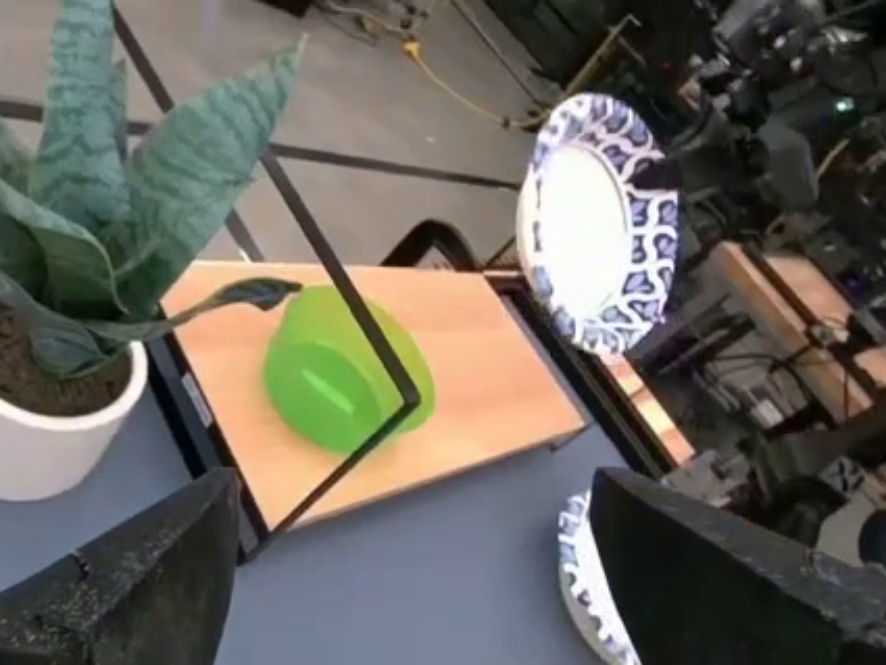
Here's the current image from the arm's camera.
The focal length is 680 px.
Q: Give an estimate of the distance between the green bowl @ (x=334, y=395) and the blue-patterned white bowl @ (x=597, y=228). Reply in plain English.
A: Roughly 10.9 inches in a straight line.
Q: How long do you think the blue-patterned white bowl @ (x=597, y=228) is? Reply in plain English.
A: 7.7 inches, roughly.
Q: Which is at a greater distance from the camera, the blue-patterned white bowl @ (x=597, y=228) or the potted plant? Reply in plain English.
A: Looks like the blue-patterned white bowl.
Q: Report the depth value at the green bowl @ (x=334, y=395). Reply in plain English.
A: About 16.1 inches from the camera.
